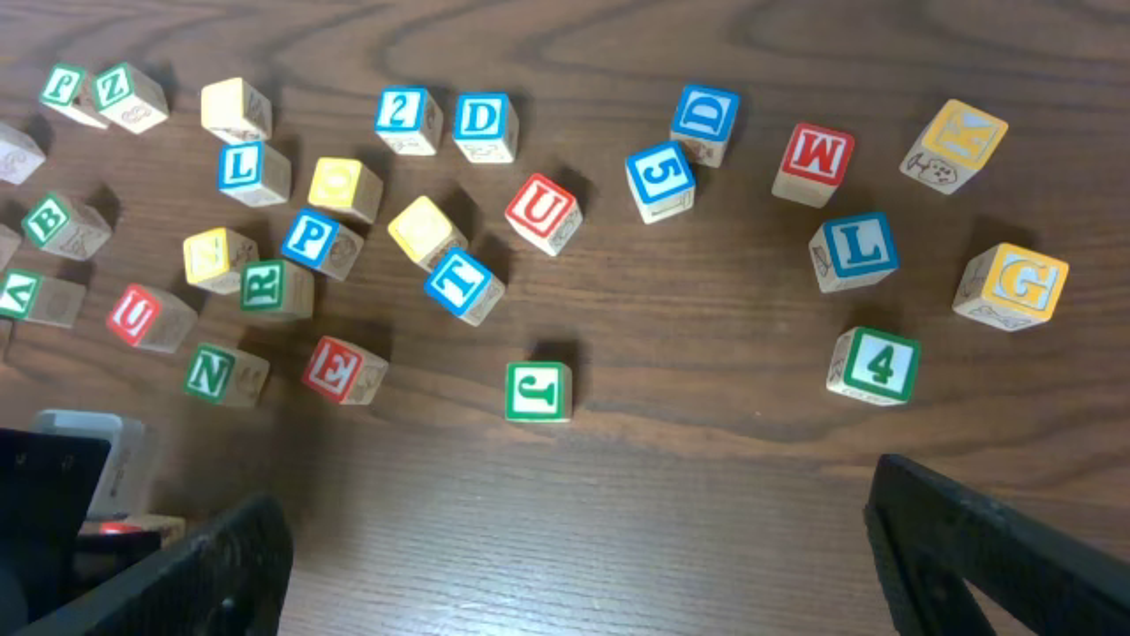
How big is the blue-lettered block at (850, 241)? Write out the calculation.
Real size ~ 3.5 cm
Opposite edges: (844, 217), (861, 284)
Apparent size = sqrt((861 - 844)**2 + (284 - 217)**2) = 69 px
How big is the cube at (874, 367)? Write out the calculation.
Real size ~ 3.3 cm
Opposite edges: (865, 399), (884, 333)
Apparent size = sqrt((884 - 865)**2 + (399 - 333)**2) = 69 px
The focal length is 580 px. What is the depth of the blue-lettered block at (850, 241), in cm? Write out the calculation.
Depth = focal length * real size / apparent size = 580 * 3.5 / 69 = 29.4 cm
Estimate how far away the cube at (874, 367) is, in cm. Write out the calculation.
Depth = focal length * real size / apparent size = 580 * 3.3 / 69 = 27.7 cm
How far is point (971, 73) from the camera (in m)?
0.32
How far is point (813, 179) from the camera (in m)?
0.29
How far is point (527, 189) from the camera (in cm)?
32.0
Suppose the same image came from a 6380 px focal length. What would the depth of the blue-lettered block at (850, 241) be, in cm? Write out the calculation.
Depth = focal length * real size / apparent size = 6380 * 3.5 / 69 = 323.6 cm
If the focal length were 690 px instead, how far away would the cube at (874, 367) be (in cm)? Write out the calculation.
Depth = focal length * real size / apparent size = 690 * 3.3 / 69 = 33.0 cm
